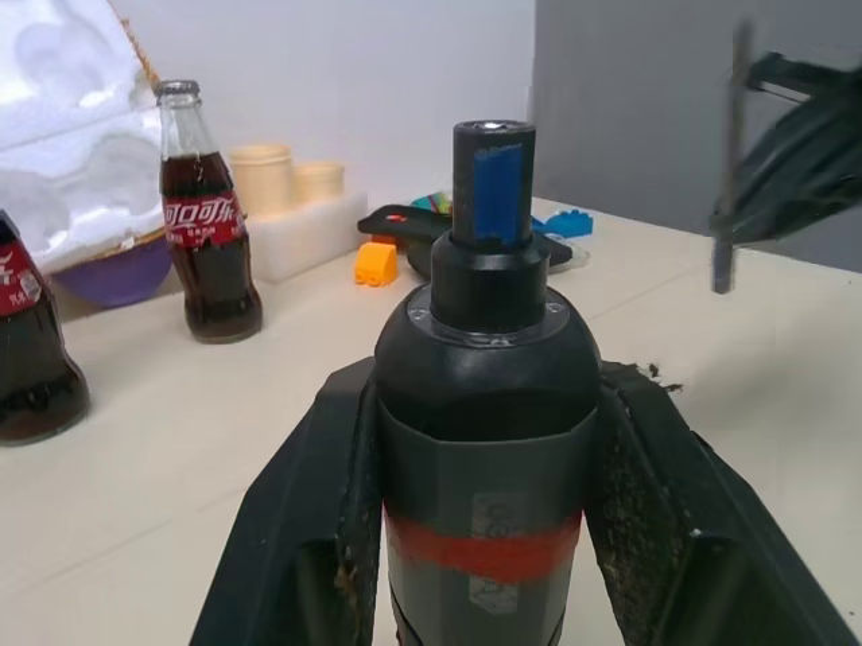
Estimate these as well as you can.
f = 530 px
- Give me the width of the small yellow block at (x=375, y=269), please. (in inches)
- 1.5 in.
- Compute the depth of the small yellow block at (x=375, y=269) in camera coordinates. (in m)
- 0.506 m.
